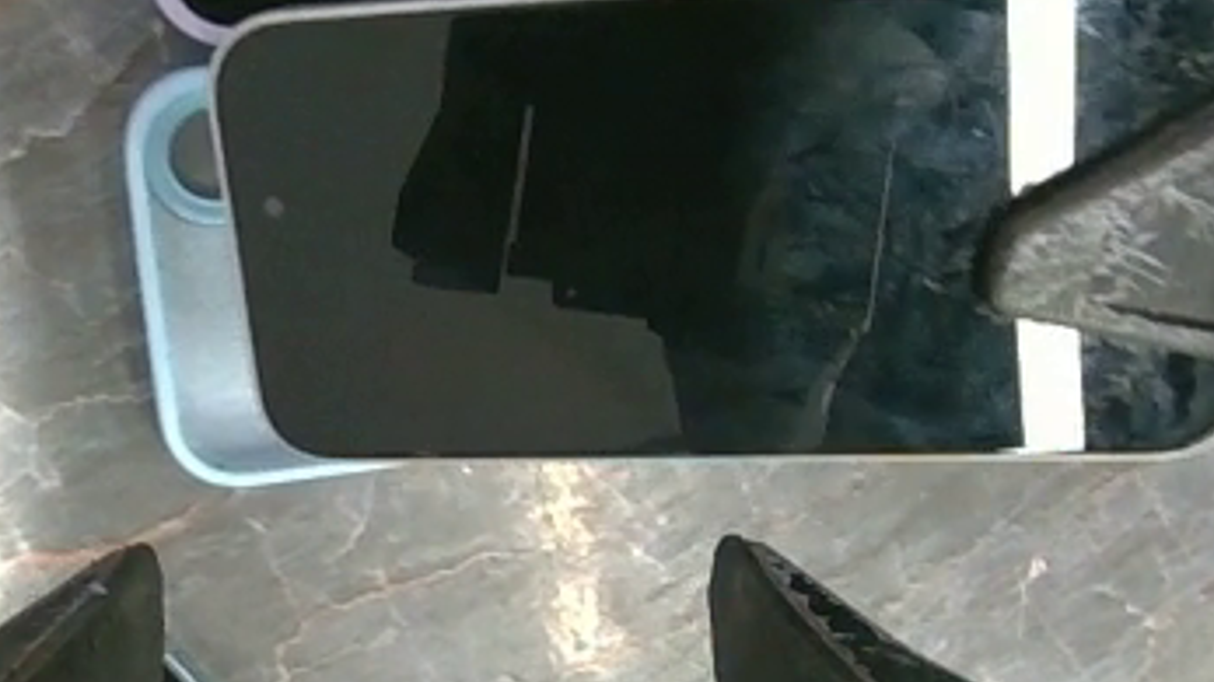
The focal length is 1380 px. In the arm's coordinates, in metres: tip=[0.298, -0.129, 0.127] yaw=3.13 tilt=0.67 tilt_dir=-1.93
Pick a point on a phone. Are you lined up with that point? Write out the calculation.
Phone: at (676, 218)
Going straight down, the gripper lands at: (329, 424)
Offset right in the picture ≈ 0.046 m
Offset up in the picture ≈ 0.033 m
Picture right, in the arm's axes = (cos(yaw), sin(yaw)) = (cos(3.13), sin(3.13)) = (-1.000, 0.012)
Picture up, in the arm's axes = (-sin(yaw), cos(yaw)) = (-0.012, -1.000)
Move = offset right * picture right + offset up * picture up = 0.046 * (-1.000, 0.012) + 0.033 * (-0.012, -1.000) = (-0.046, -0.032) m
Target = tip + move = (0.298, -0.129) + (-0.046, -0.032) = (0.252, -0.161) m
Distance to move = sqrt((-0.046)^2 + (-0.032)^2) = 0.056 m
Lined up (within 0.02 m)? 0.056 >= 0.02, so no
